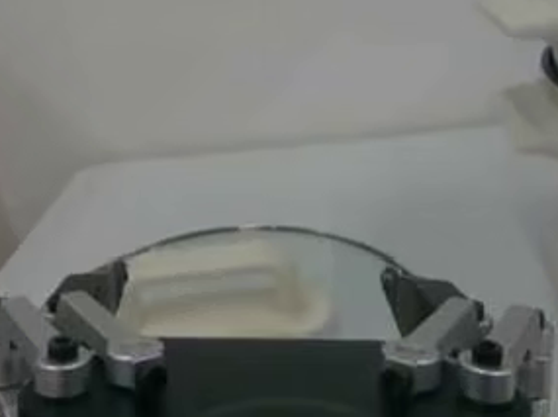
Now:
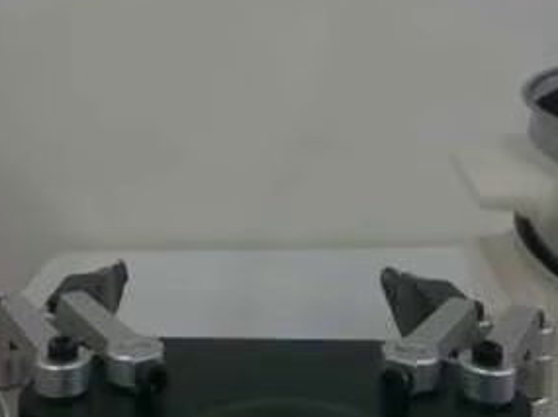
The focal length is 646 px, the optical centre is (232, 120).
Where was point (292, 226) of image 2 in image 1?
[313, 123]
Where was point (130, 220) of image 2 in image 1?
[152, 130]
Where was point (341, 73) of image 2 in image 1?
out of view
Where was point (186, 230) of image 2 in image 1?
[209, 135]
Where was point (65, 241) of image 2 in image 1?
[90, 156]
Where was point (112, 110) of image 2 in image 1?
[126, 20]
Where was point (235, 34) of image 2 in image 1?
out of view
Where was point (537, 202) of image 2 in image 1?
out of view
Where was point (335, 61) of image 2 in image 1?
out of view
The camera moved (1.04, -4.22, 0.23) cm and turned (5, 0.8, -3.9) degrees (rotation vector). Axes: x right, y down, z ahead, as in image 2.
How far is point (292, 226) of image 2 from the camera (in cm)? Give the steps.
In image 1: (313, 123)
Lens distortion: small
Without the rotation = (313, 123) rotated by (-5, -0.8, 3.9) degrees = (302, 185)
Disparity in y = 185 − 226 = -41 px
Pixels from centre = 185 − 120 = 65 px
Depth = (focal length × move down − pixels from centre × move ahead) / disparity = (646 × (-4.22) − 65 × 0.23) / (-41) = (-2726.12 − 14.95) / (-41) = -2741.07 / (-41) = 66.9 cm
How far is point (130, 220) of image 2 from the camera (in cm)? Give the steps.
In image 1: (152, 130)
Lens distortion: small
Without the rotation = (152, 130) rotated by (-5, -0.8, 3.9) degrees = (140, 181)
Disparity in y = 181 − 220 = -39 px
Pixels from centre = 181 − 120 = 61 px
Depth = (focal length × move down − pixels from centre × move ahead) / disparity = (646 × (-4.22) − 61 × 0.23) / (-39) = (-2726.12 − 14.03) / (-39) = -2740.15 / (-39) = 70.3 cm
